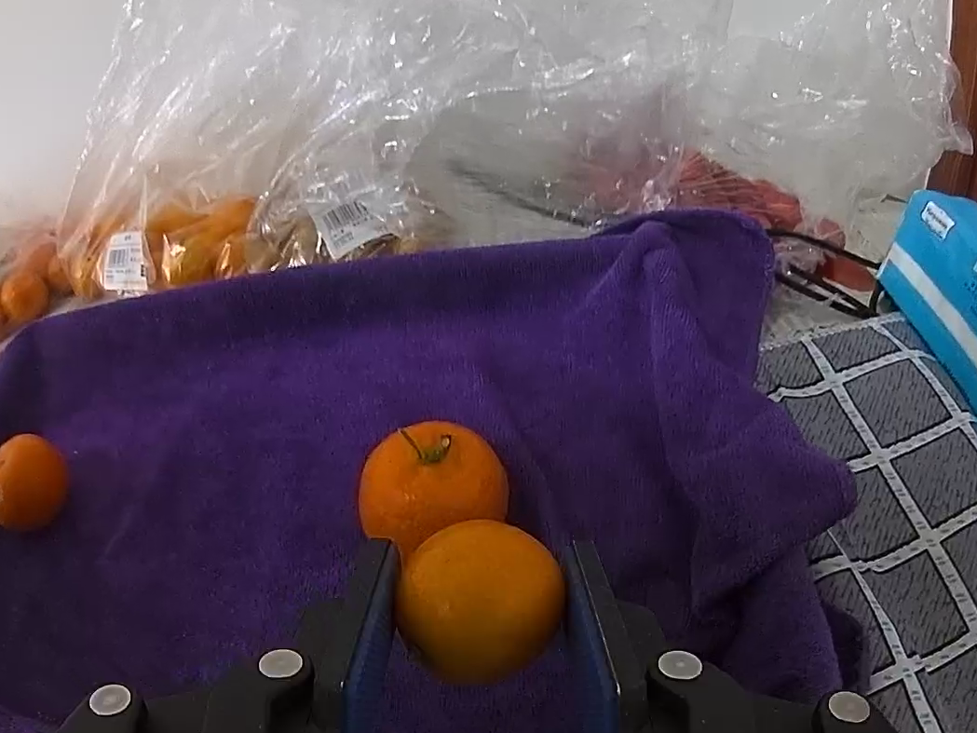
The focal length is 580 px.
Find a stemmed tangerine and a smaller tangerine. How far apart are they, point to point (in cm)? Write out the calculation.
Stemmed tangerine: pixel (433, 486), depth: about 14.6 cm
Smaller tangerine: pixel (26, 481), depth: about 16.9 cm
Difference in the image plane: about 16.3 cm
Depth difference = 16.9 - 14.6 = 2.3 cm
Total distance = sqrt(difference in the image plane^2 + depth difference^2) = sqrt(16.3^2 + 2.3^2) = 16.5 cm
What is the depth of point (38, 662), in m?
0.139
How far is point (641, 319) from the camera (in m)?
0.208
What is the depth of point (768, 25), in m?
0.298
